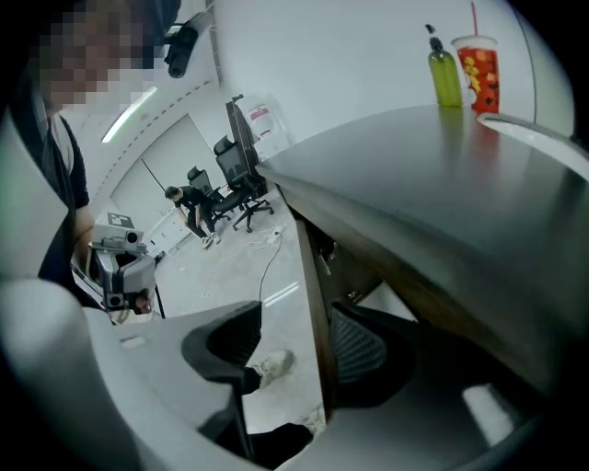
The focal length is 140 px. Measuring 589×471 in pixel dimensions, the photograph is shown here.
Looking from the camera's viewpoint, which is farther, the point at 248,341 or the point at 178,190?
the point at 178,190

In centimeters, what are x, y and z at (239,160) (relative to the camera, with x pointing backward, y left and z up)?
(-153.0, 70.1, 92.9)

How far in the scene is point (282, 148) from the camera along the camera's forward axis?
3.990 ft

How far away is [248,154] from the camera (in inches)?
76.12

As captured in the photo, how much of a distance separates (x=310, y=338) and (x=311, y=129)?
1.285m

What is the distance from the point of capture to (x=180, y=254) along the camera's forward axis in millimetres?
2215

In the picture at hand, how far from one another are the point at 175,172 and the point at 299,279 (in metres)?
3.837

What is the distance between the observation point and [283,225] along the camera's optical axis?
143.9 centimetres

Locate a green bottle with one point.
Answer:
(446, 65)

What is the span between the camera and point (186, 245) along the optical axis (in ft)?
7.953

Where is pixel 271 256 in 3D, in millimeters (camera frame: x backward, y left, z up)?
(-1187, 220, -180)

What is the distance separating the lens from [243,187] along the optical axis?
4.863 ft

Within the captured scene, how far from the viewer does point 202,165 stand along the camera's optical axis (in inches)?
108.06

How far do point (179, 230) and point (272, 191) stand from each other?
2182mm

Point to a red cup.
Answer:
[481, 69]

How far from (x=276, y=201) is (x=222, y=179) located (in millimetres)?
2120

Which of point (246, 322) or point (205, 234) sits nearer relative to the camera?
point (246, 322)

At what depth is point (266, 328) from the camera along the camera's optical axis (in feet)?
2.414

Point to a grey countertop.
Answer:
(443, 175)

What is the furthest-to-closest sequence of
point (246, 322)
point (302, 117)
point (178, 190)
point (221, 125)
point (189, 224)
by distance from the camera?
point (221, 125) → point (189, 224) → point (178, 190) → point (302, 117) → point (246, 322)
